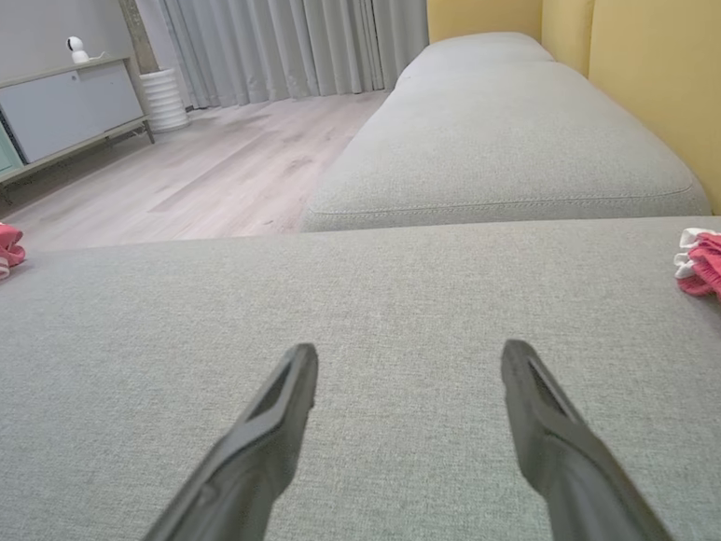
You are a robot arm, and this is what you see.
Checking the point at (459, 370) against the point at (668, 235), the one with less depth is the point at (459, 370).
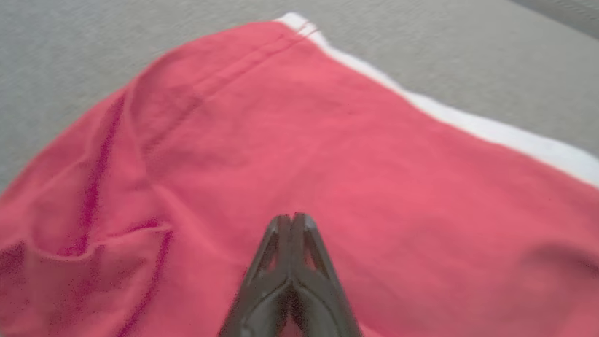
Checking the point at (259, 226) against the folded red garment at (286, 146), the one with less depth is the point at (259, 226).
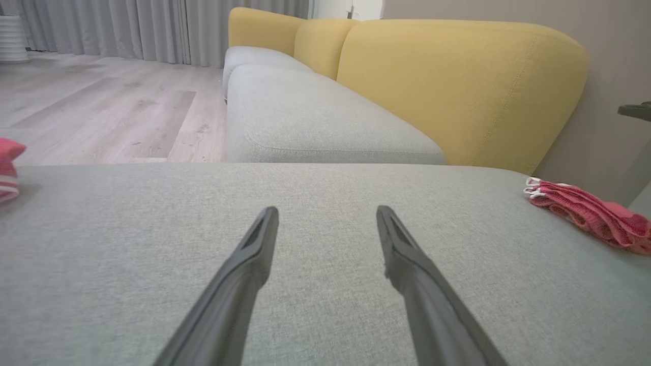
Checking the garment at (590, 214) against the grey sofa seat at (306, 116), the one with less depth is the garment.
